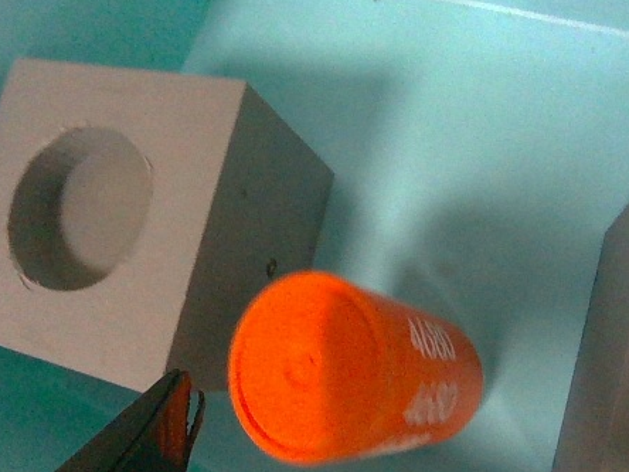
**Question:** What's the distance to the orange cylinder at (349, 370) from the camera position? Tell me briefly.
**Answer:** 0.107 metres from the camera.

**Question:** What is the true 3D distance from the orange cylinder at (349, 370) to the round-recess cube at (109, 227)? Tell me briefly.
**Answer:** Straight line: 0.107 metres.

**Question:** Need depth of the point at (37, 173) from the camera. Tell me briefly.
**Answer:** Estimated at 0.186 metres.

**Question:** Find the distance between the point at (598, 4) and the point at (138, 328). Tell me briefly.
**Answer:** 0.196 metres or so.

